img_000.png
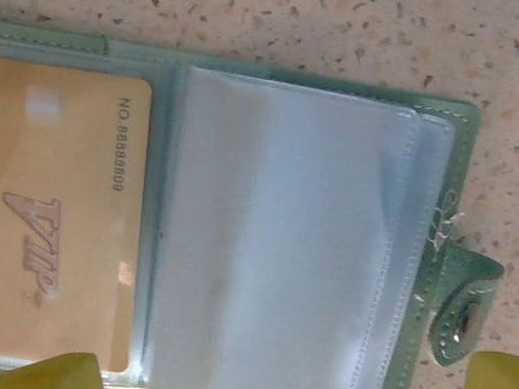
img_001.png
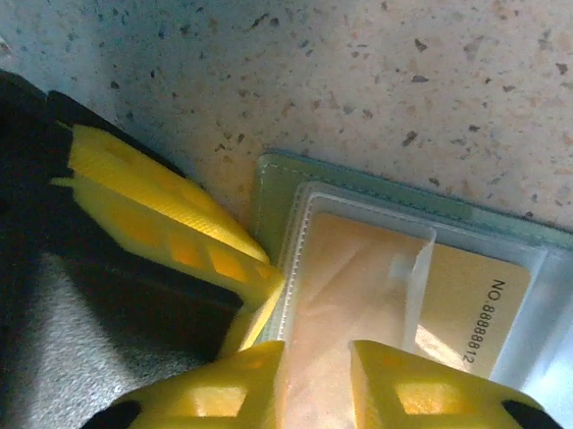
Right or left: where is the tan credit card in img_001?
right
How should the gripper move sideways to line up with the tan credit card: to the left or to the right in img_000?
left
